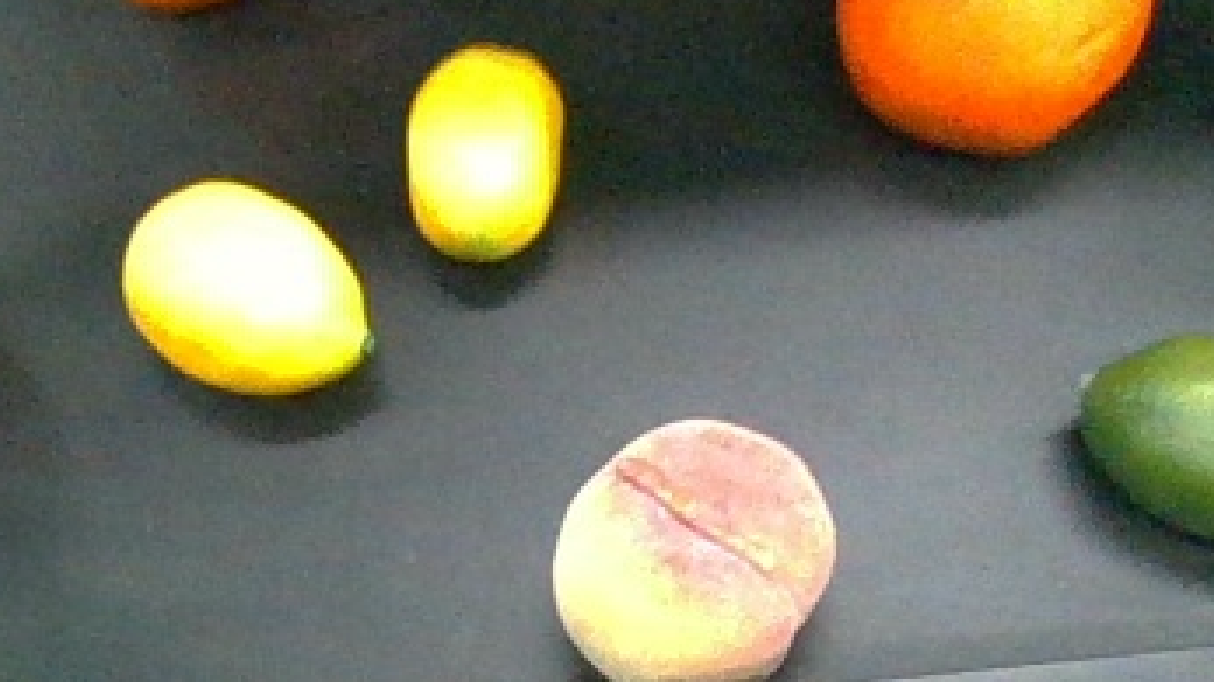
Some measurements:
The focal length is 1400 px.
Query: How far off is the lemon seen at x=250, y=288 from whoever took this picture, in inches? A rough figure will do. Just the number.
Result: 18
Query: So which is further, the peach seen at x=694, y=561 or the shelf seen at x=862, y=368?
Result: shelf
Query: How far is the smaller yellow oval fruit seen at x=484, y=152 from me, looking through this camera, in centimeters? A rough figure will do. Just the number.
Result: 47
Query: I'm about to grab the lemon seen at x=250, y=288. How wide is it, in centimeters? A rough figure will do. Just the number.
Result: 8
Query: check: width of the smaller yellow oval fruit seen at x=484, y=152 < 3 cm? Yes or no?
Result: no
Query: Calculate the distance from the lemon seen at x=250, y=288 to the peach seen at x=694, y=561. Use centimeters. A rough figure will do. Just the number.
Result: 17
